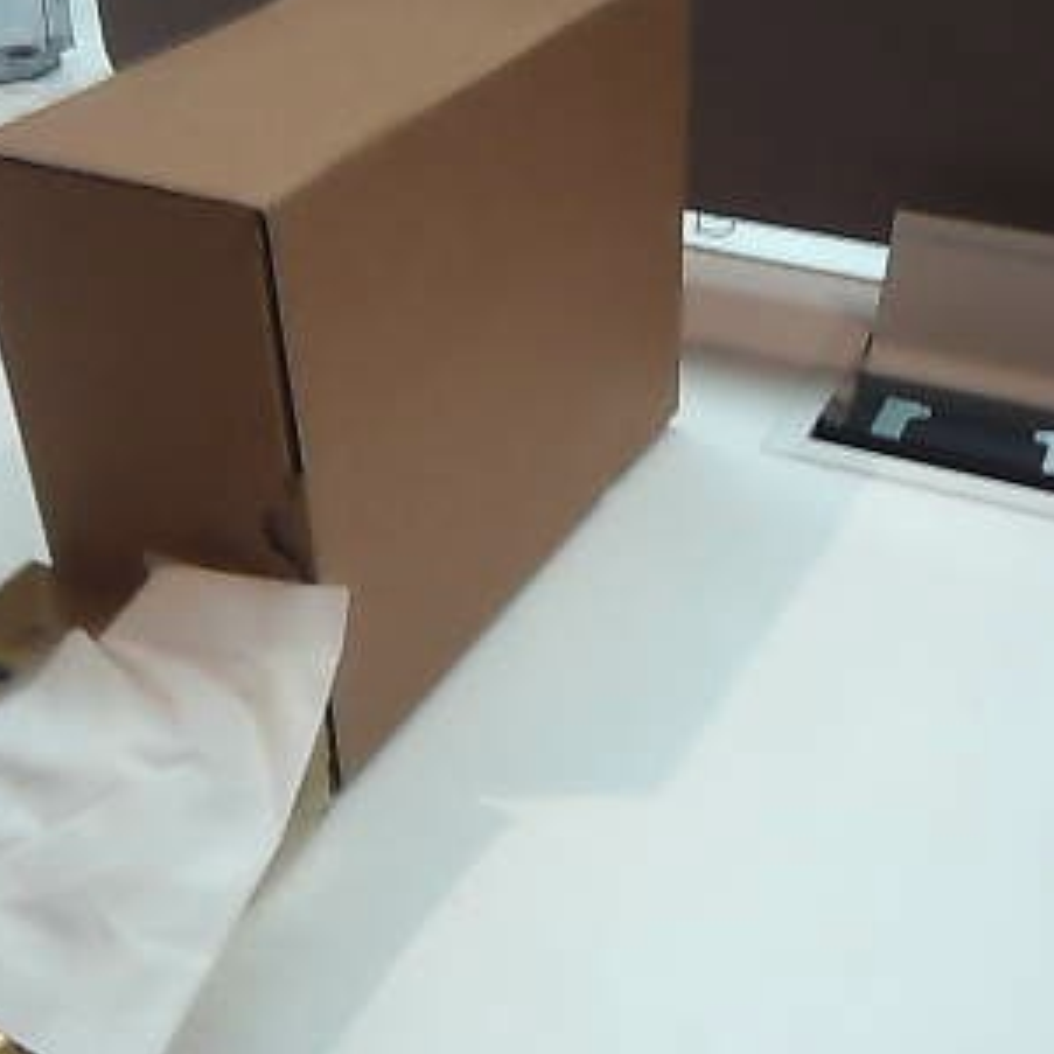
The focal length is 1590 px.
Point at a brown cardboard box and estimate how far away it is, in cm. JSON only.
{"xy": [334, 274], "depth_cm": 37.0}
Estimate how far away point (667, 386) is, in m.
0.588
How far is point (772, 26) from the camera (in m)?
0.654
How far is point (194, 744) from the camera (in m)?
0.368
